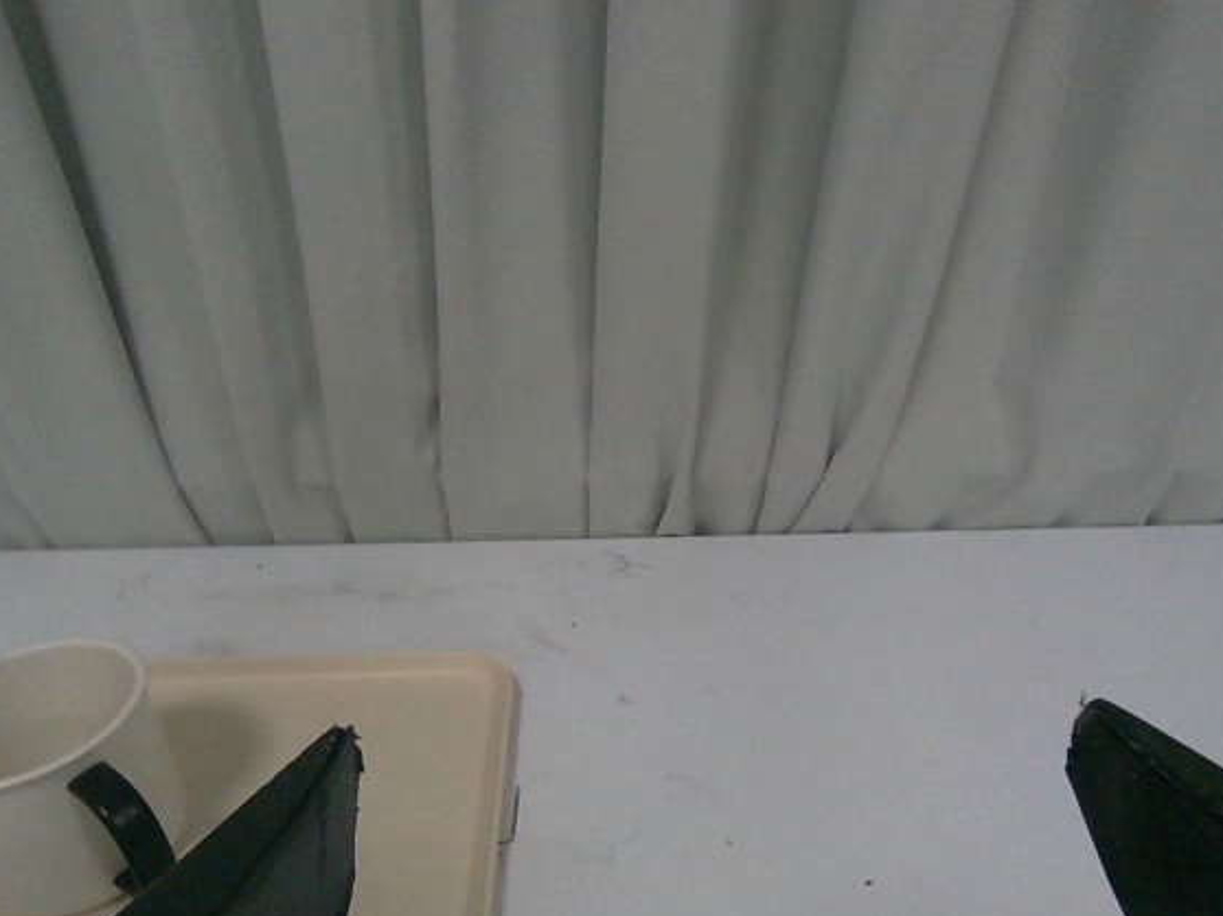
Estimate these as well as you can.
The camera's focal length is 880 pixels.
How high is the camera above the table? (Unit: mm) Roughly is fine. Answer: It's 337 mm up.
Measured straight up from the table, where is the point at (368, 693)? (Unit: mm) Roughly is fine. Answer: It's 0 mm up.
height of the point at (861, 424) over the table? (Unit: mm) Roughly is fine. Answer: It's 104 mm up.
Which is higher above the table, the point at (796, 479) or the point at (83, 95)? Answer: It's the point at (83, 95).
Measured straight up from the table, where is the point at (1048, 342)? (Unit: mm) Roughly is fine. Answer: It's 156 mm up.
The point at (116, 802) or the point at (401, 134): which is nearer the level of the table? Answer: It's the point at (116, 802).
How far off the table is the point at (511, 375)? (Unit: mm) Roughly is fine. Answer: Its height is 140 mm.
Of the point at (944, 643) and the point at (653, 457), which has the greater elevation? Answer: The point at (653, 457) is higher.
